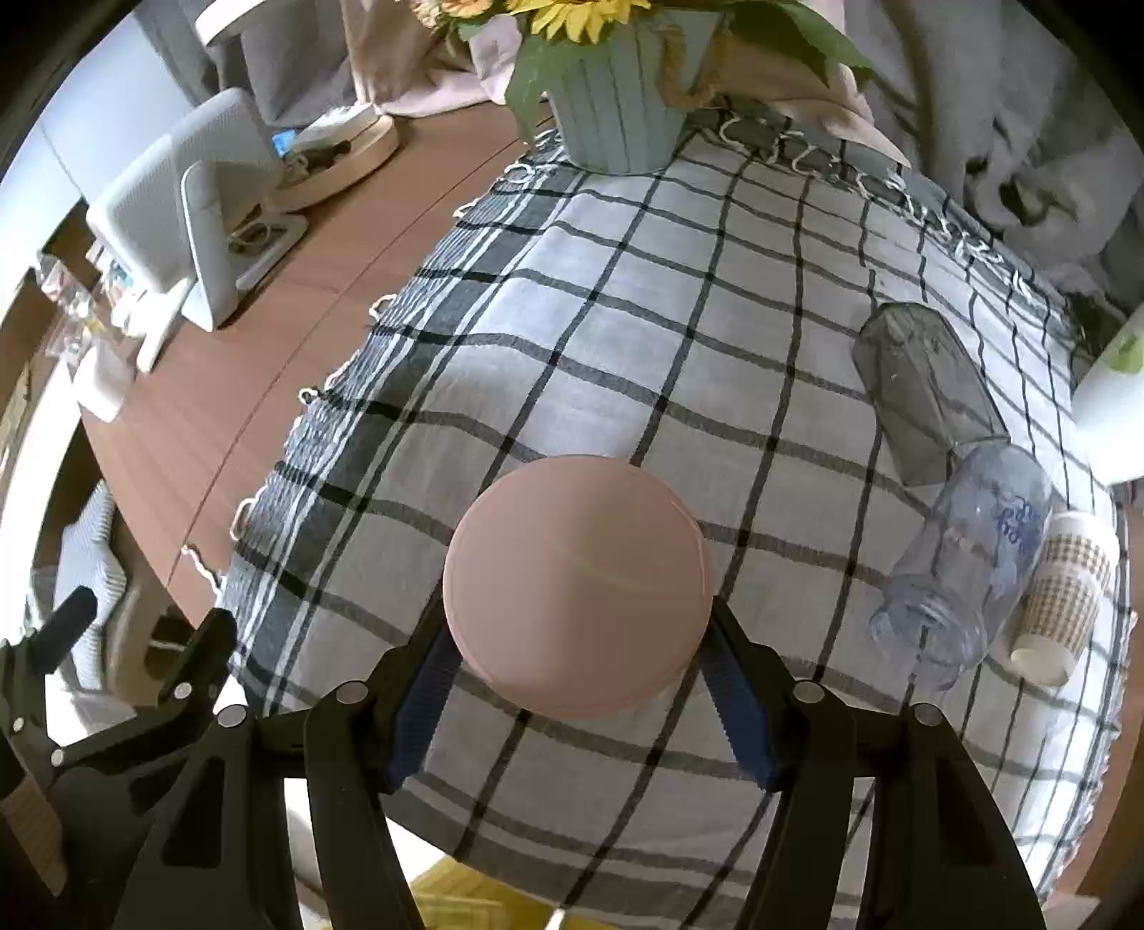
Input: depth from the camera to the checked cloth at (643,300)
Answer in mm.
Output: 242 mm
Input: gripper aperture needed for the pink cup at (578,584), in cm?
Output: 5.6 cm
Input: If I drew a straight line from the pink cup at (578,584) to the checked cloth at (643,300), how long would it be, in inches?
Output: 8.1 in
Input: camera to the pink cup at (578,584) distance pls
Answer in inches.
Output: 3.5 in
